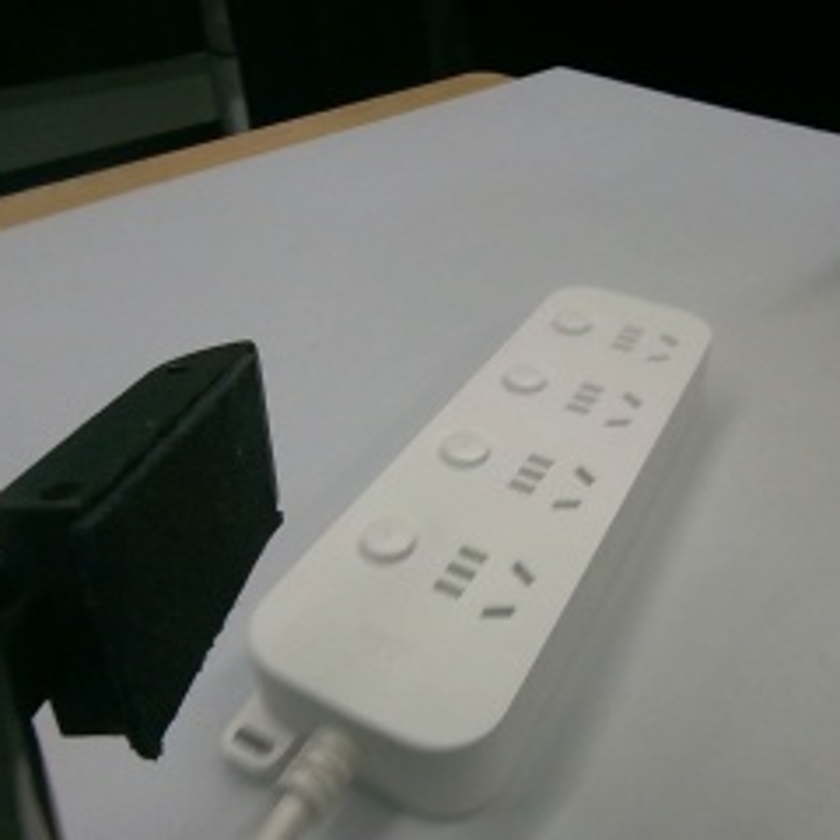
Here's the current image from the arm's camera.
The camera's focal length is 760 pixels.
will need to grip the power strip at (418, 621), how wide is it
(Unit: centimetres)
Around 7.4 cm
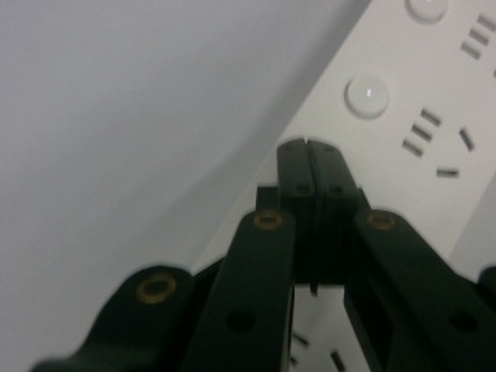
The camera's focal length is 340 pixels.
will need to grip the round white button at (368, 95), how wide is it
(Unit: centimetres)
Around 1.5 cm
